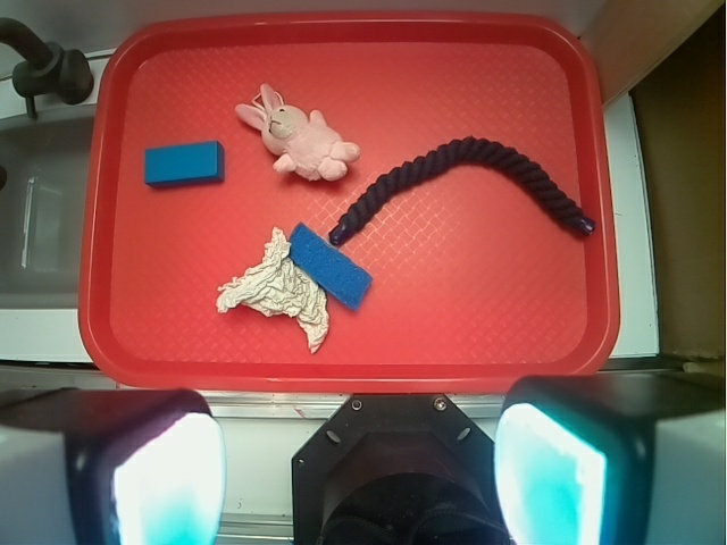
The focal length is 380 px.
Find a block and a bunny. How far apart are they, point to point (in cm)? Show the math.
Block: pixel (184, 162), depth ≈ 29.9 cm
Bunny: pixel (298, 137), depth ≈ 27.7 cm
Gap across the image ≈ 9.6 cm
Depth gap = 29.9 - 27.7 = 2.2 cm
Total distance = √(gap across the image² + depth gap²) = √(9.6² + 2.2²) = 9.8 cm
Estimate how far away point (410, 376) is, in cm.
27.8
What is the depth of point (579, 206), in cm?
29.5
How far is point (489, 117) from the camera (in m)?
0.31
